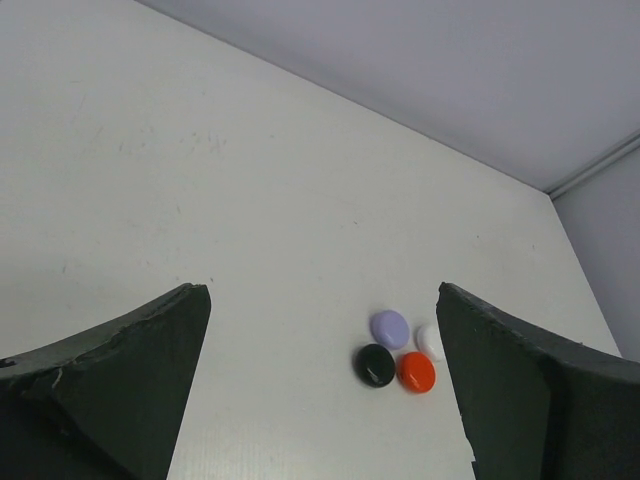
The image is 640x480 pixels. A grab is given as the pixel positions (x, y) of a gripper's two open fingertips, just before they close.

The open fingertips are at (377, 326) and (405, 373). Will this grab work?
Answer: No

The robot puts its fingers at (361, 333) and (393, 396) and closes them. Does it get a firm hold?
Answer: Yes

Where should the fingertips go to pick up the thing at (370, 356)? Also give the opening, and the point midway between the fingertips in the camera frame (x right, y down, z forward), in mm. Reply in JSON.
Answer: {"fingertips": [[358, 339], [384, 396]], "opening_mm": 68, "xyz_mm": [58, 142, 448]}

